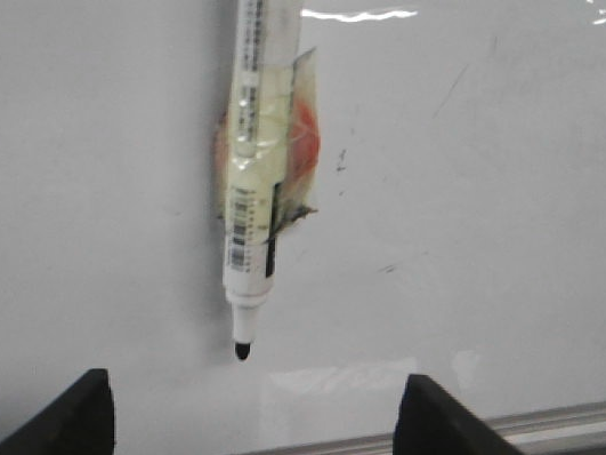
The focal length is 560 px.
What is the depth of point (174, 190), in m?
0.168
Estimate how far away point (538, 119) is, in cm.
17.5
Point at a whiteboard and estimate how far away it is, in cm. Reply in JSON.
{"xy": [57, 231], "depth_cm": 16.8}
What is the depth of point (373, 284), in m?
0.189
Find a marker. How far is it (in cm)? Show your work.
Location: (268, 23)
Edge pixels: (226, 175), (282, 181)
Size in pixels = √((282 − 226)² + (181 − 175)²) = 56 px
True size ≈ 1.5 cm
Distance from the camera = focal length × true size ÷ size in pixels = 560 × 1.5 ÷ 56 = 15.0 cm
